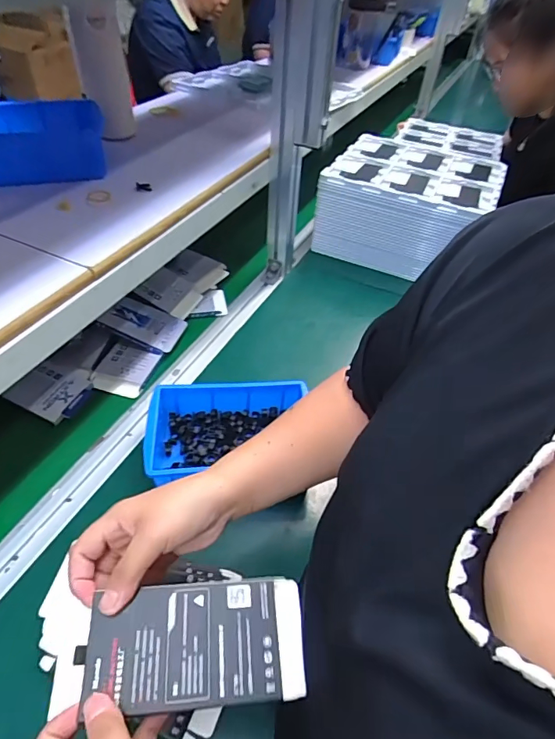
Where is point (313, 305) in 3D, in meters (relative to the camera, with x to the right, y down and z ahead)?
(0.066, -0.116, 0.816)

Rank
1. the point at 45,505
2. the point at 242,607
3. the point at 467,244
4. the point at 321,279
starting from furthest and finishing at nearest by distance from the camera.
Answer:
the point at 321,279
the point at 45,505
the point at 242,607
the point at 467,244

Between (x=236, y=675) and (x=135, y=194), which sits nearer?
(x=236, y=675)

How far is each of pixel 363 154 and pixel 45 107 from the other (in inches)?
24.18

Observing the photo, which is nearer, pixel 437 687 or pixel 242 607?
pixel 437 687

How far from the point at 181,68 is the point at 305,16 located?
3.040ft

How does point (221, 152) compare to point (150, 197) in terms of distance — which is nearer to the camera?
point (150, 197)

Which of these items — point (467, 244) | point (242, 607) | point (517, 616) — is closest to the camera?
point (517, 616)

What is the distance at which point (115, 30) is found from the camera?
2.030ft

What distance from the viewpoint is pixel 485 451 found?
0.21 metres

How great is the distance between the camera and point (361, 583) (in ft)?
0.79

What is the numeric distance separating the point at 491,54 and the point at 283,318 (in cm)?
76.7

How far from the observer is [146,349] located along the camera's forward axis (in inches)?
27.12

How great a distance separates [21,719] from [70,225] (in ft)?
1.59

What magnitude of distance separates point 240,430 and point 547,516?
1.436 ft

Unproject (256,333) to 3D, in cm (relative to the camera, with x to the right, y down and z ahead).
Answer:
(-3.5, -6.1, 75.4)

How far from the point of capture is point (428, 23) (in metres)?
1.51

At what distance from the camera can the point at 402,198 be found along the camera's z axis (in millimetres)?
819

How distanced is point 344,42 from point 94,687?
1357 millimetres

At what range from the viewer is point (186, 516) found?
1.105ft

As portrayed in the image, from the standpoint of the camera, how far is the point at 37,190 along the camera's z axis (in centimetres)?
56.6

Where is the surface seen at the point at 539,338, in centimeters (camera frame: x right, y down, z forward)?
(12.0, -1.4, 20.6)

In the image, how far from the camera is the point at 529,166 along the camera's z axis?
1.08 meters
